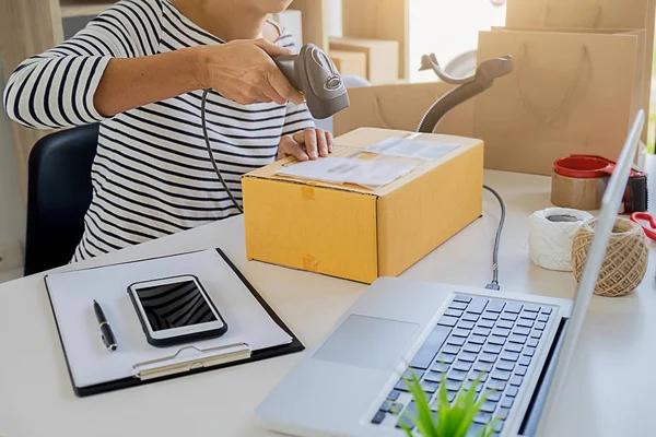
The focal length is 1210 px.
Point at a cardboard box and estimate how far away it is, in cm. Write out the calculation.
Location: (362, 213)
Edge pixels: (246, 233), (480, 189)
Size in the image = sqrt((480 - 246)^2 + (233 - 189)^2) = 238 px
Actual size ≈ 28.5 cm
Depth = focal length * actual size / size in the image = 1210 * 28.5 / 238 = 144.9 cm
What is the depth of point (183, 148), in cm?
178.0
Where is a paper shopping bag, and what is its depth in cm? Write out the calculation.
Location: (559, 96)
Edge pixels: (473, 133), (642, 57)
Size in the image = sqrt((642 - 473)^2 + (133 - 57)^2) = 185 px
Actual size ≈ 27.5 cm
Depth = focal length * actual size / size in the image = 1210 * 27.5 / 185 = 179.9 cm
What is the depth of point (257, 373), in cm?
122.2
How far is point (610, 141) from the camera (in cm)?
178.3
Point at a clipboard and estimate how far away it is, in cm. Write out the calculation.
Location: (184, 353)
Edge pixels: (66, 359), (293, 333)
Size in the image = sqrt((293 - 66)^2 + (359 - 333)^2) = 228 px
Actual size ≈ 23.2 cm
Depth = focal length * actual size / size in the image = 1210 * 23.2 / 228 = 123.1 cm
